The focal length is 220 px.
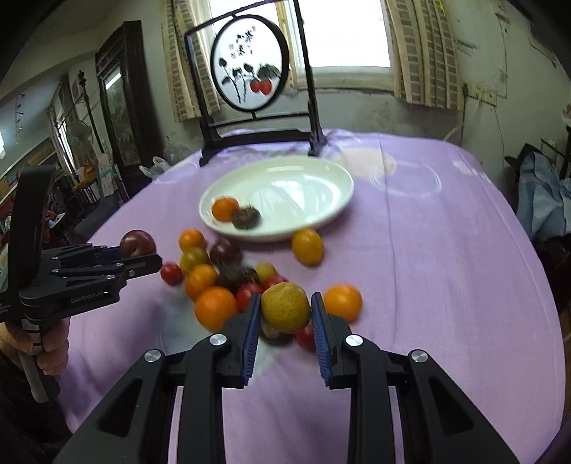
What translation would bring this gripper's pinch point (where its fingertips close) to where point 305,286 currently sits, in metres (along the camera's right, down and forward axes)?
(0.020, 0.011, 0.111)

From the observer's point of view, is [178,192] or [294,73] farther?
[294,73]

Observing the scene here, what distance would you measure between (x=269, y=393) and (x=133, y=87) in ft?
5.969

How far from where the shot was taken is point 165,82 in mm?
1082

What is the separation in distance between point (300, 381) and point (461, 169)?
0.524m

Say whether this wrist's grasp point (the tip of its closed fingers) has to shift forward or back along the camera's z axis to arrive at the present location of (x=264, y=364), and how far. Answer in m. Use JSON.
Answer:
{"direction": "forward", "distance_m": 0.048}

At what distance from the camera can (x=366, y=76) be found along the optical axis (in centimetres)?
80.0

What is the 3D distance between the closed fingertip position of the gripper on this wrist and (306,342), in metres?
0.065

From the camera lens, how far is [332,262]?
0.260 m

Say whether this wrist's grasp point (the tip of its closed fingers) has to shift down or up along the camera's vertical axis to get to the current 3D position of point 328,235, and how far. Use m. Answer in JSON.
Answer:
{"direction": "up", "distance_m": 0.046}

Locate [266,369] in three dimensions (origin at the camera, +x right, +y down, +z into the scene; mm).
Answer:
(-18, 113, 174)

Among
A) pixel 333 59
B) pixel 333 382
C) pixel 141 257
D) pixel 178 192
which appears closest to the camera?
pixel 333 382

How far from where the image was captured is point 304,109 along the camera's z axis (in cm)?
103.0

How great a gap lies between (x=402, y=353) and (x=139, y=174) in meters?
1.909

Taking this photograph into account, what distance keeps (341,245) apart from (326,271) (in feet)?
0.156

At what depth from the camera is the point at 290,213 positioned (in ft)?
1.104

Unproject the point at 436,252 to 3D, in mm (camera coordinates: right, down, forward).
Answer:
(192, 12, 235)

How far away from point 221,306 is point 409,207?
30.2cm

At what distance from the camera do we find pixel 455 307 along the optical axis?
0.176 meters

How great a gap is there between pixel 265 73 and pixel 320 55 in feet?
2.410

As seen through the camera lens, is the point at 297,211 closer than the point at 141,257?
No

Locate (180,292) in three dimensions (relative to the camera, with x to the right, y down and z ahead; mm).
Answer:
(-138, 63, 257)

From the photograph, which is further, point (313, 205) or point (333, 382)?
point (313, 205)

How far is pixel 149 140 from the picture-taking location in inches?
51.37

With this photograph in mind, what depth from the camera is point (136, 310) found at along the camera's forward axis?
0.240m

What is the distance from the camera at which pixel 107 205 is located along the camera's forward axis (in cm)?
152.0

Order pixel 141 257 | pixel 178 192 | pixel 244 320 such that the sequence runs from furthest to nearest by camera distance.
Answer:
1. pixel 178 192
2. pixel 141 257
3. pixel 244 320
